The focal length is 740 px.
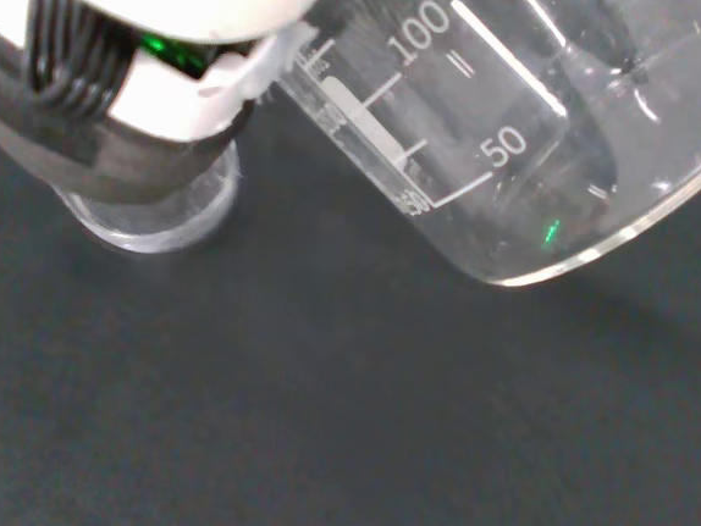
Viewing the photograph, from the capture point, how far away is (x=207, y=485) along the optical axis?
0.26 metres

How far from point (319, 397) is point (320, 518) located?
0.04m

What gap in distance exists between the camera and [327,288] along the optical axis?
0.28 m

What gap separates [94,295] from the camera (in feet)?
0.90

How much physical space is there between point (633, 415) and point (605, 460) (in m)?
0.02

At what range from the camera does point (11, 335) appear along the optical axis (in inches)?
10.58

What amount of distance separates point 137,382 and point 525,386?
0.14 metres

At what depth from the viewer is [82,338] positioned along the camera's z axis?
0.27 m

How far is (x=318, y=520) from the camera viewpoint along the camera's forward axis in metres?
0.25

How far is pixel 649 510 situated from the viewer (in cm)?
26.2

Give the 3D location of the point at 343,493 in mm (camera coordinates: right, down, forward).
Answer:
(-2, 80, 257)

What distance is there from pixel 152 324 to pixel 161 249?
0.095 feet

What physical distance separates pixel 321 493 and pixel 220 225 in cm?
10.7

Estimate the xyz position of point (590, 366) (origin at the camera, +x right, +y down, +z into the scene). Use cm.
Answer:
(8.8, 3.8, 27.7)

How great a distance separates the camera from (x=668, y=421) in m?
0.27

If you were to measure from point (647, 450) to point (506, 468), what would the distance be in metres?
0.05

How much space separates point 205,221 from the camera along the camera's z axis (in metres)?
0.29

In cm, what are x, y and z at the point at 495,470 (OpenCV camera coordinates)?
(5.1, 7.3, 26.2)
